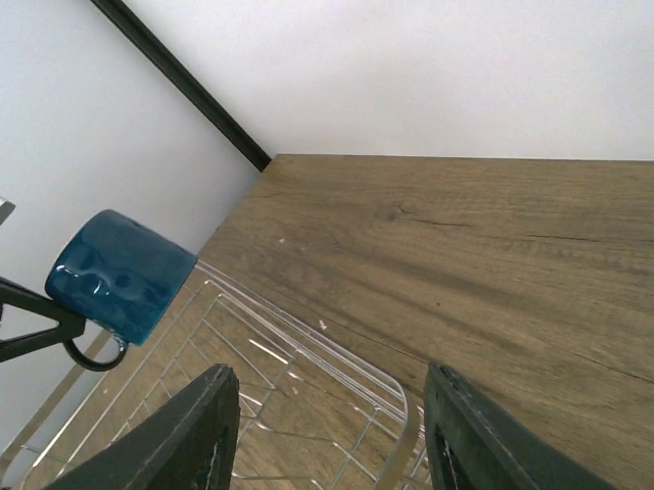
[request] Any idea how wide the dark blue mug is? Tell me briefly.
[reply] About 8.5 cm, judging by the image.
